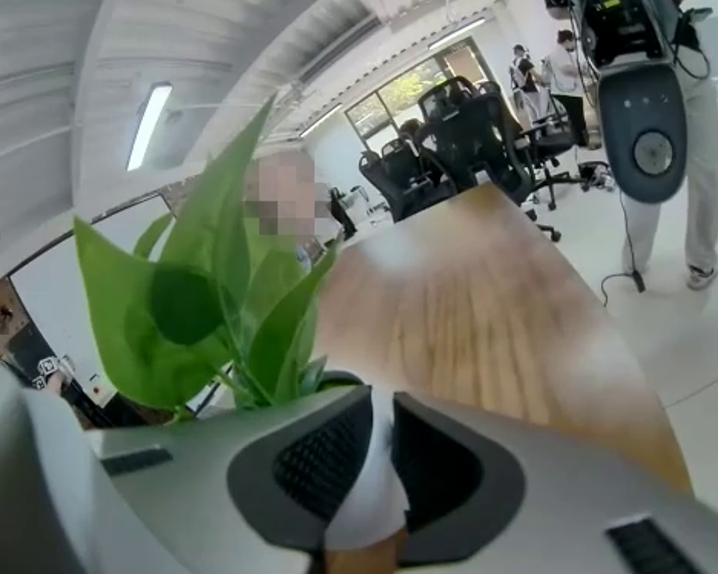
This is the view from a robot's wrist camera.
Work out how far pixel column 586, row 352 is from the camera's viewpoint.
4.9 in
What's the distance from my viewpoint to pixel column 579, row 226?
45.1 in
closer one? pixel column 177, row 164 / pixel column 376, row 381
pixel column 376, row 381
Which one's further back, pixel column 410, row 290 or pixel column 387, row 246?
pixel column 387, row 246
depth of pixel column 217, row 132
117.8 in
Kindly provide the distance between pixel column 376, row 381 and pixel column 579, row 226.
70.7 in
